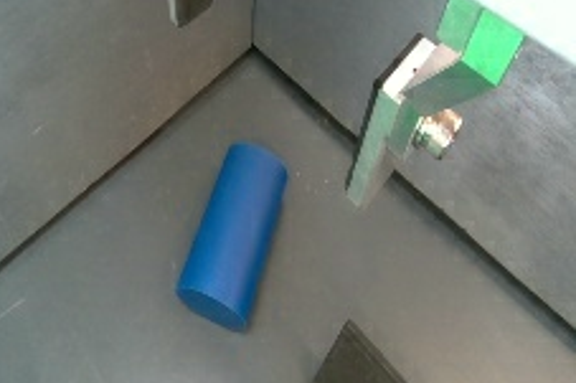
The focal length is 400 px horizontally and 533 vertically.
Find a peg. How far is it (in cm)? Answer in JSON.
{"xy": [237, 234], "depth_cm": 27.9}
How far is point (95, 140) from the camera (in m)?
0.331
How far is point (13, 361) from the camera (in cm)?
27.3
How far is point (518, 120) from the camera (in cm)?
29.3
